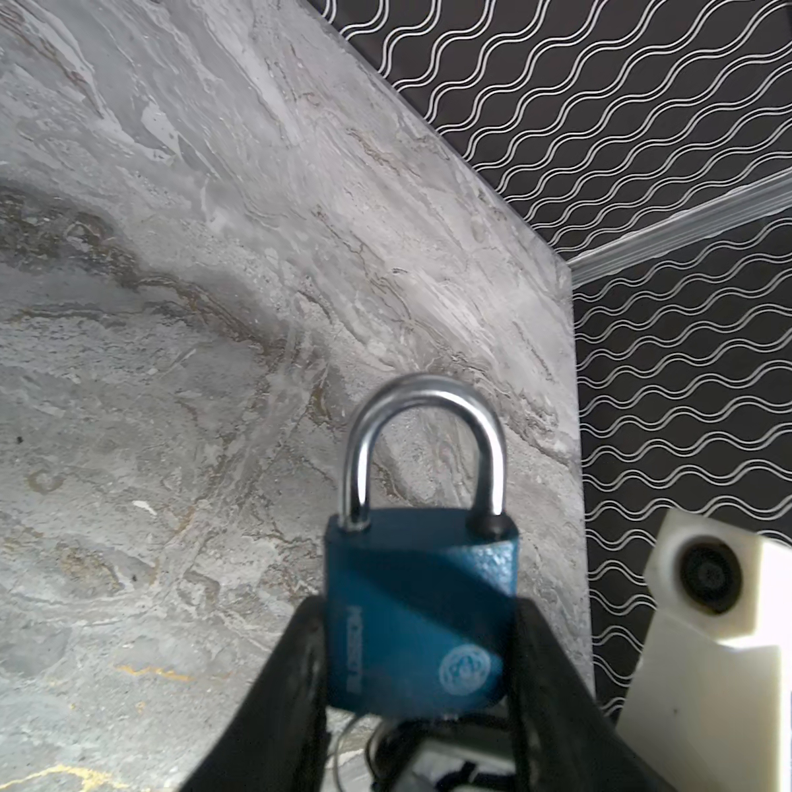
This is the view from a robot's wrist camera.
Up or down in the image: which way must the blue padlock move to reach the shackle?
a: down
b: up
b: up
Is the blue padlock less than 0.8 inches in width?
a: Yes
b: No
b: No
